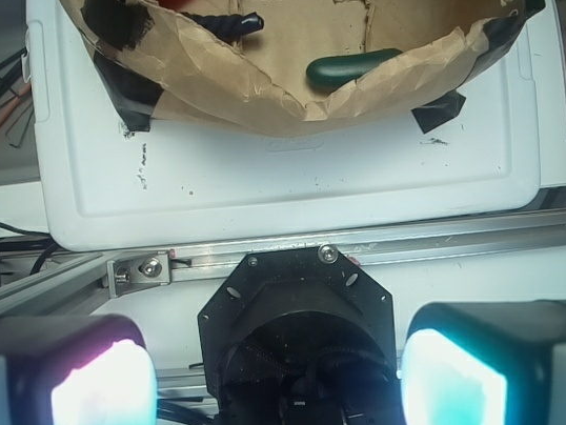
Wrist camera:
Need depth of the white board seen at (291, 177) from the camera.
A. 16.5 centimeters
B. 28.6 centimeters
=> B.
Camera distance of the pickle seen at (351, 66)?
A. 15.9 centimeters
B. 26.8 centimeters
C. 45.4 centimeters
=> B.
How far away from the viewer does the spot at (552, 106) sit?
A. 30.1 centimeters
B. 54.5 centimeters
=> A.
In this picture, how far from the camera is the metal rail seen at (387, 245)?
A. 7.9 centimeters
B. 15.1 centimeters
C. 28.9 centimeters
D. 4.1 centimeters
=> C.
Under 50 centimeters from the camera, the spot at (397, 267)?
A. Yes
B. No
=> A.
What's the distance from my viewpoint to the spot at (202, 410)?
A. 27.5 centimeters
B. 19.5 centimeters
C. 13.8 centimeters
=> A.
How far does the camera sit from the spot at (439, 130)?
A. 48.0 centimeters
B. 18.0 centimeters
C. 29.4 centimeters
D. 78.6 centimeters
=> C.
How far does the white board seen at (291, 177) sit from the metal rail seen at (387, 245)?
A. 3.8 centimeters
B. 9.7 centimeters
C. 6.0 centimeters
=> B.
